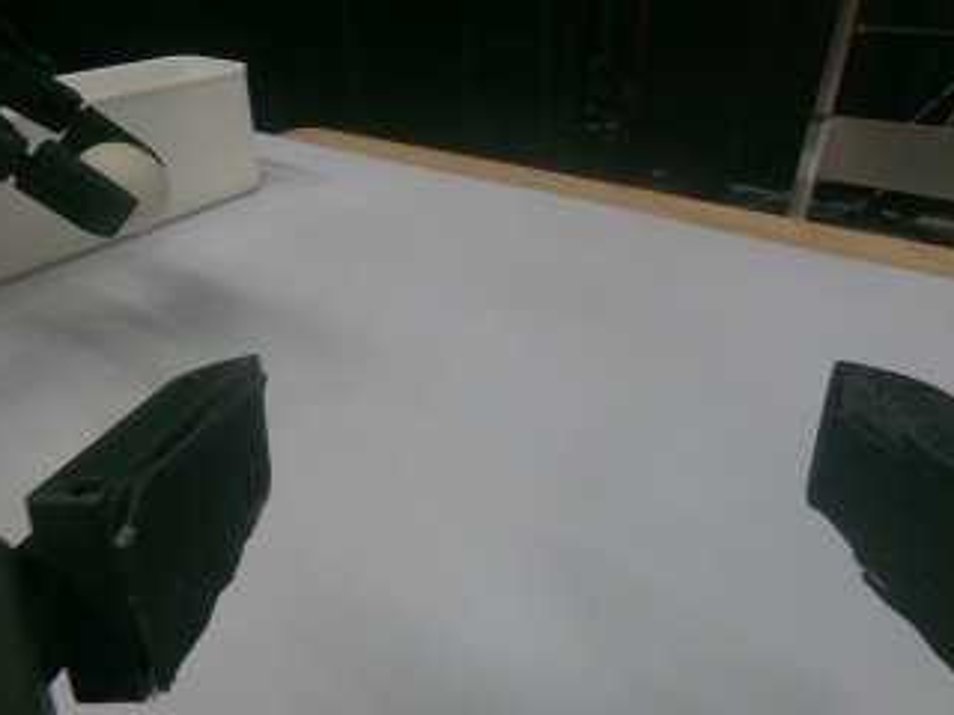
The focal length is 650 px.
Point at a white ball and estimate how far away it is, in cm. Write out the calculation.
Location: (120, 159)
Endpoints: (112, 143), (151, 224)
Size in pixels = √((151 - 112)² + (224 - 143)²) = 90 px
Real size ≈ 3.7 cm
Distance = focal length · real size / size in pixels = 650 · 3.7 / 90 = 26.7 cm
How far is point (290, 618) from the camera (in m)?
0.203
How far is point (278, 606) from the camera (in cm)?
20.7
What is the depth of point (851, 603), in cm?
20.0
